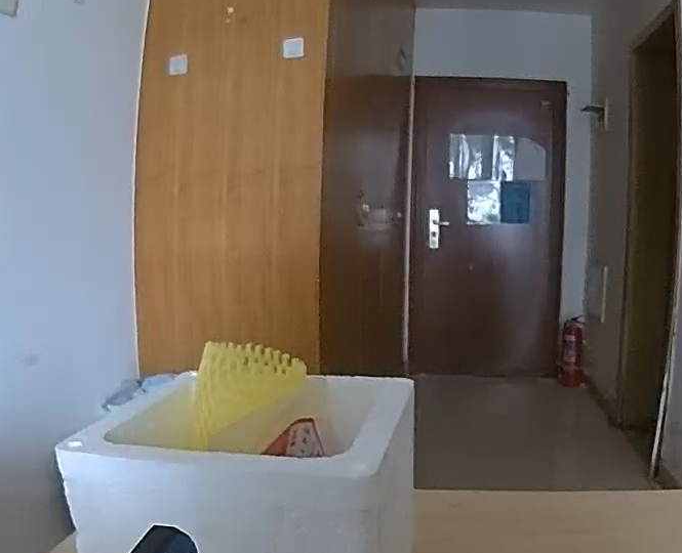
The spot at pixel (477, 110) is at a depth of 3.89 meters.
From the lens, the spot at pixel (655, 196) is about 2.67 meters away.
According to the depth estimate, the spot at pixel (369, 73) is 2.35 meters from the camera.
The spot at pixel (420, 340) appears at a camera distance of 4.05 meters.
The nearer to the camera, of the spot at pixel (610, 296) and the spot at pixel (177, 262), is the spot at pixel (177, 262).
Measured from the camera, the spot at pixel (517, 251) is 3.90 meters away.
